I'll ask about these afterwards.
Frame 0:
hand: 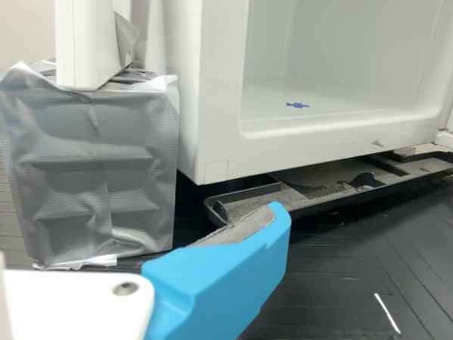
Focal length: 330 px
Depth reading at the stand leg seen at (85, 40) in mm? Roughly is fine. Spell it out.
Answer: one hundred seventy-five millimetres
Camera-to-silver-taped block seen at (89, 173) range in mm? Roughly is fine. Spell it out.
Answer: two hundred four millimetres
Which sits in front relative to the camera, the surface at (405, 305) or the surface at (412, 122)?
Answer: the surface at (405, 305)
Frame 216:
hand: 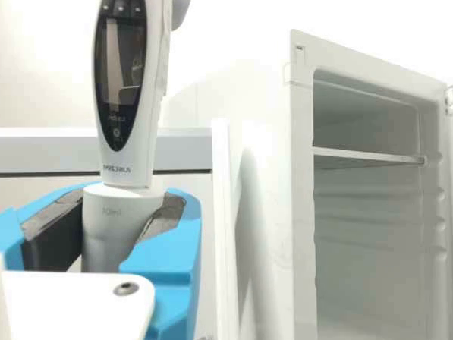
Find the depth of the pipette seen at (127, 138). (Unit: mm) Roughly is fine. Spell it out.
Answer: one hundred ten millimetres
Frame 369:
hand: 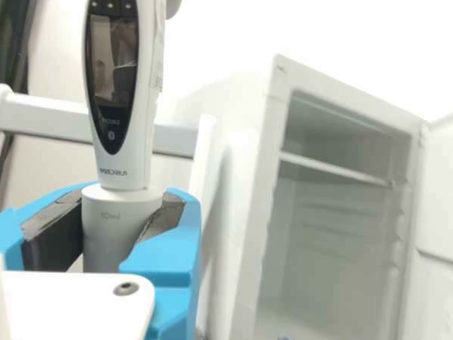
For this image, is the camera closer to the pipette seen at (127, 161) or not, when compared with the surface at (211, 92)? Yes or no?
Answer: yes
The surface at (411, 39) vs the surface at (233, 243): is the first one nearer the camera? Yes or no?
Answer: no
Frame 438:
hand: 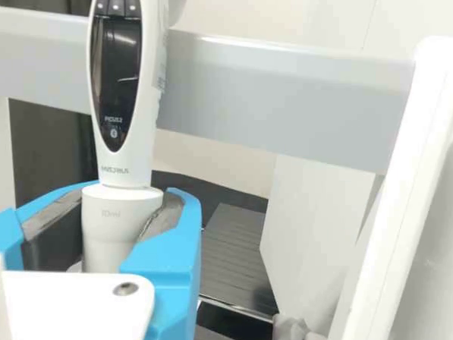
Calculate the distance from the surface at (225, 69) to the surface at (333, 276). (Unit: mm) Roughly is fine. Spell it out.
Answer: two hundred fifteen millimetres
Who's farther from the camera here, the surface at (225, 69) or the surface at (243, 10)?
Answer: the surface at (243, 10)
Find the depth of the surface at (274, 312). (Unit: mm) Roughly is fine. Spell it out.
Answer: four hundred eighty-four millimetres
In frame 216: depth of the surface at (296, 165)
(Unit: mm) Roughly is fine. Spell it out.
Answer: three hundred thirty-seven millimetres
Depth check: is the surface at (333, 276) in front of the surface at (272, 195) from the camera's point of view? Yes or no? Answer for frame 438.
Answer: yes
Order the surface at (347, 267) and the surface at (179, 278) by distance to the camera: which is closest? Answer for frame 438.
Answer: the surface at (179, 278)
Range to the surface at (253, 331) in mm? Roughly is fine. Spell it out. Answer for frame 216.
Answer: three hundred seventy-eight millimetres
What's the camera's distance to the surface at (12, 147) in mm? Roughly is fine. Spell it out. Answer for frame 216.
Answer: three hundred forty-six millimetres
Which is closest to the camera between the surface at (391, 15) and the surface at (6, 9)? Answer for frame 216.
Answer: the surface at (391, 15)
